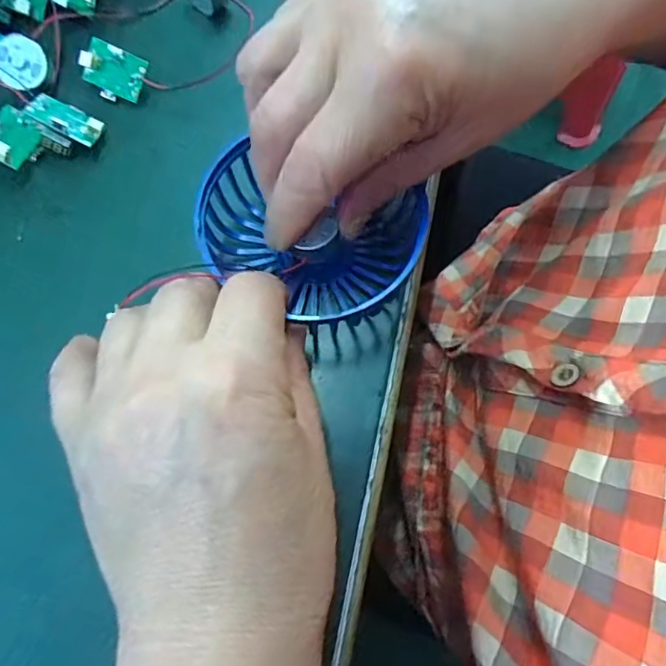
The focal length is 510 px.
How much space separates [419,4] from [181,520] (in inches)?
6.21

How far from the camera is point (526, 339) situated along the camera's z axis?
0.260 m

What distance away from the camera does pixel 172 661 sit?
131mm

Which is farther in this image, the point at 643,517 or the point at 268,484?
the point at 643,517

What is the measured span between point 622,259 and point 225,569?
21.6 cm

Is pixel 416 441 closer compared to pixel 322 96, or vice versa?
pixel 322 96

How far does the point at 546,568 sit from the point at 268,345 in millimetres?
147

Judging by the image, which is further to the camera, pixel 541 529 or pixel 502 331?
pixel 502 331

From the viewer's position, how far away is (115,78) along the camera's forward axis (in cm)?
25.1

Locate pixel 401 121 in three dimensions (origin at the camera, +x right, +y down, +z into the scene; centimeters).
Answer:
(2.1, -6.5, 15.8)

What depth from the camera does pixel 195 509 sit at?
133 mm

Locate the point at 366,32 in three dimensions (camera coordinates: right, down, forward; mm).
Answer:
(10, -87, 149)

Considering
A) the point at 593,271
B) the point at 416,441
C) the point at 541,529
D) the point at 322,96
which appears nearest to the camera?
the point at 322,96

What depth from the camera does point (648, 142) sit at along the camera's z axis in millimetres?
258

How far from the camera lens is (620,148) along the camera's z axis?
267 millimetres

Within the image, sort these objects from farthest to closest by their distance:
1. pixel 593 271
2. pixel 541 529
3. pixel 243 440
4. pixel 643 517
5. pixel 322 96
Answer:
pixel 593 271 > pixel 541 529 > pixel 643 517 > pixel 322 96 > pixel 243 440

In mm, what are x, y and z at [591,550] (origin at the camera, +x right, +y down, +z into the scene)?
(100, 84, 196)

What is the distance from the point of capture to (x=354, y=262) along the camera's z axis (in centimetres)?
22.4

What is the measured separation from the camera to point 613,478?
0.204 meters

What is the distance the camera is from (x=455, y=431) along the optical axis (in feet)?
0.942
